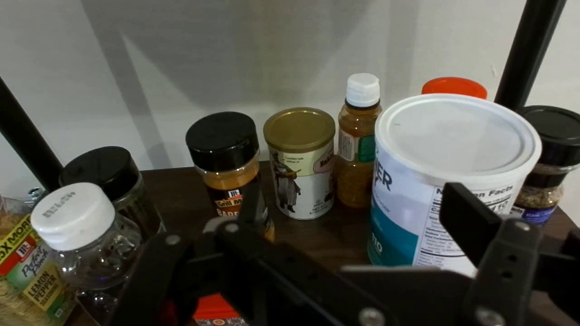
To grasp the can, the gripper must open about 6 centimeters.
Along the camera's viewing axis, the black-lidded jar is 24 centimeters out.
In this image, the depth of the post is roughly 32 centimeters.
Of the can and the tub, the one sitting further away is the can.
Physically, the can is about 12 centimeters in length.
